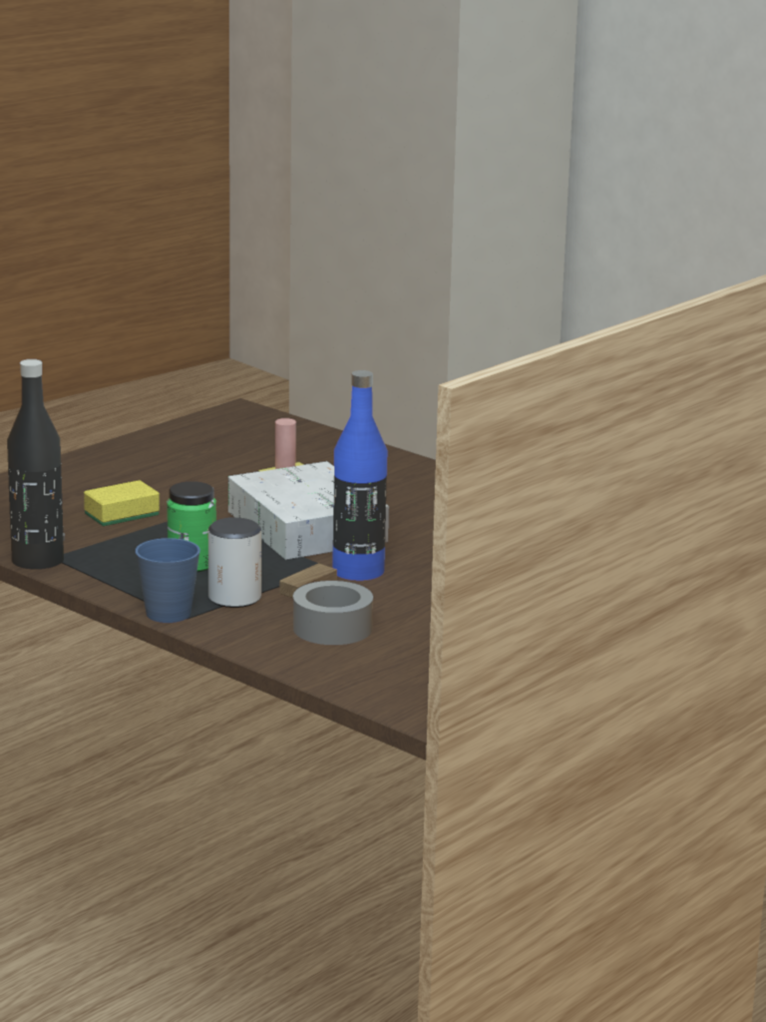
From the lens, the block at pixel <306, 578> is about 3.3 metres away.
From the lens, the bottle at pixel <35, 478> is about 3.3 metres away.
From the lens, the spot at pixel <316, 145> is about 5.9 metres away.
